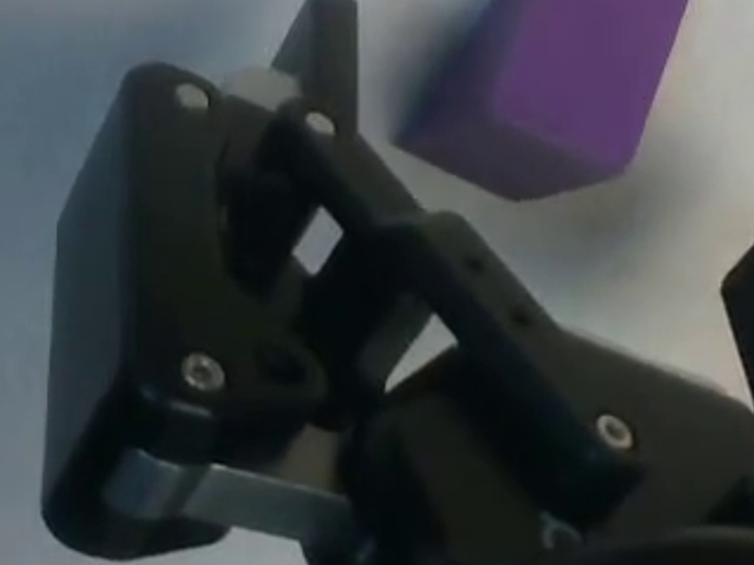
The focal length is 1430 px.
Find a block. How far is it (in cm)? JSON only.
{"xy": [559, 41], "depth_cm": 23.8}
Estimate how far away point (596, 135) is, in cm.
24.1
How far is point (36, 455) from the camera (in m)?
0.33
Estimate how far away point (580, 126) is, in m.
0.24
